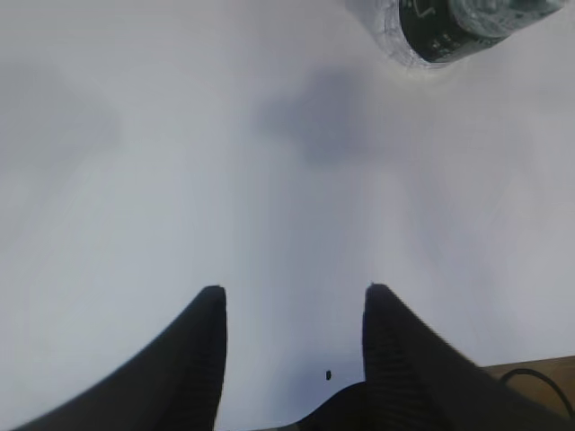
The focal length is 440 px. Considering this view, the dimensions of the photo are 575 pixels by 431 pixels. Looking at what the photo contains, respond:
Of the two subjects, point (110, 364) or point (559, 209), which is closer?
point (110, 364)

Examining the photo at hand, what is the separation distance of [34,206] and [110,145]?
56 mm

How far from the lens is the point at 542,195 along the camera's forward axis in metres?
0.326

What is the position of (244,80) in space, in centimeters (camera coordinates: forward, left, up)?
(28.0, 2.7, 7.7)

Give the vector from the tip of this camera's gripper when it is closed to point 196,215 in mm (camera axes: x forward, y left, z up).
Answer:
(160, 60, 23)

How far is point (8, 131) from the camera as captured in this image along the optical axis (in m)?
0.258

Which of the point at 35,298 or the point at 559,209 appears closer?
the point at 35,298

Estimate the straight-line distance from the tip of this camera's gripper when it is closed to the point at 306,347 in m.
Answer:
0.192

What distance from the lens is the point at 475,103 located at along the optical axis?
31.1cm

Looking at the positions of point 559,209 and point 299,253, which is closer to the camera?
point 299,253

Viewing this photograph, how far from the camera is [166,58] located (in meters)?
0.271

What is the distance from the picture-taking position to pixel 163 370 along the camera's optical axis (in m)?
0.078

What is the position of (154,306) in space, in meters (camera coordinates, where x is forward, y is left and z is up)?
(0.279, 0.084, -0.066)

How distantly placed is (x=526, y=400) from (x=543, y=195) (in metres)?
0.300

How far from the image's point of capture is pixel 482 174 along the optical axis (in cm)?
31.5

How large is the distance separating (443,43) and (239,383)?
0.798 ft

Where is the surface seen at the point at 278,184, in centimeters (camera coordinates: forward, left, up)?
(28.9, 0.6, 1.1)

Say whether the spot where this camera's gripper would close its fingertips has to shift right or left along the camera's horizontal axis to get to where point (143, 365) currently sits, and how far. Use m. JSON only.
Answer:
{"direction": "left", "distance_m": 0.028}

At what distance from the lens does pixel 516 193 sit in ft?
1.055

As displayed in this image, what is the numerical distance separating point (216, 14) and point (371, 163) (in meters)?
0.137

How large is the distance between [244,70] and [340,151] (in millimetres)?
81

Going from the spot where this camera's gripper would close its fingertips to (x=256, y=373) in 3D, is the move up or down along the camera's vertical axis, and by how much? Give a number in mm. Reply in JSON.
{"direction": "down", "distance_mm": 82}

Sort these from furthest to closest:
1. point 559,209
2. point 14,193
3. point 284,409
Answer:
point 559,209
point 284,409
point 14,193

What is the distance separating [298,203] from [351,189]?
3.8 cm

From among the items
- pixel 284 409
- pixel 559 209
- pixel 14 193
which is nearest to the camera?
pixel 14 193

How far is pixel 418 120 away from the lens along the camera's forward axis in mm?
304

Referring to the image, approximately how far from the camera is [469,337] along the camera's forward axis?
322mm
